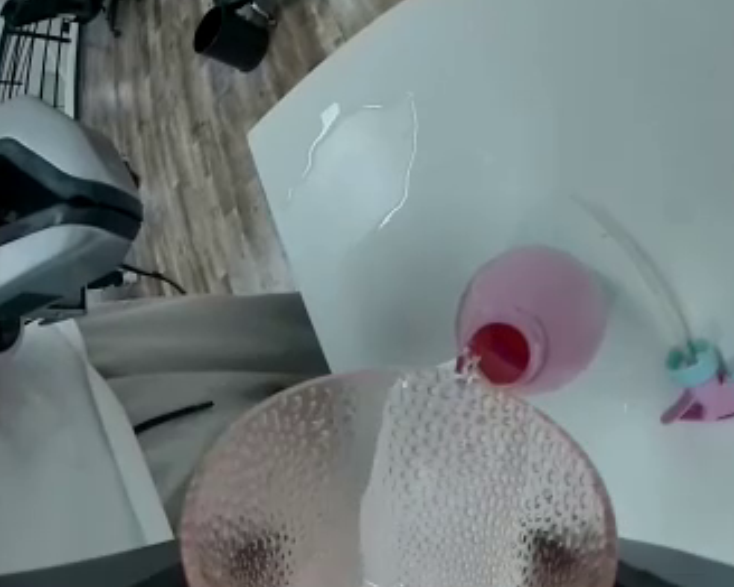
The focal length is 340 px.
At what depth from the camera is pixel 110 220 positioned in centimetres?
9.0

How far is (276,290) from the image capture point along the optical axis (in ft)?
4.995

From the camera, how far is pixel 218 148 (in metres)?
1.690

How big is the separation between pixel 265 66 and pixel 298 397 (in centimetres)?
183.3

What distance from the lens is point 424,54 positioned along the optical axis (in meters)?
0.261

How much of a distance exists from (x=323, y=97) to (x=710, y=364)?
375 mm

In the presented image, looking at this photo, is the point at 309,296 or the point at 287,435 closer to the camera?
the point at 287,435

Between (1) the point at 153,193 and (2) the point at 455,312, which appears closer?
(2) the point at 455,312

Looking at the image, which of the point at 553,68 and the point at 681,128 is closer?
the point at 681,128

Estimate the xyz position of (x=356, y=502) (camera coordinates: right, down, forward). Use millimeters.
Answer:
(-4, 59, 85)

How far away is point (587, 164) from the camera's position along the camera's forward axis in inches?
7.92

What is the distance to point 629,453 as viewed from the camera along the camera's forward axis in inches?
7.24

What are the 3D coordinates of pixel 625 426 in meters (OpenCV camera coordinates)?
(0.182, 0.087, 0.187)

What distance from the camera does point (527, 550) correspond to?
64 mm

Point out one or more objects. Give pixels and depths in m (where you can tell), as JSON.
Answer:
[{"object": "cup", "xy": [430, 491], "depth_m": 0.083}, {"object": "container", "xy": [540, 314]}]

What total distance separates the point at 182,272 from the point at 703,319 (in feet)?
7.295

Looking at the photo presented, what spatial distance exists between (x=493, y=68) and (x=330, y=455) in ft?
0.917

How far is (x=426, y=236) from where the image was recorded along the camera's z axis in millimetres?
269
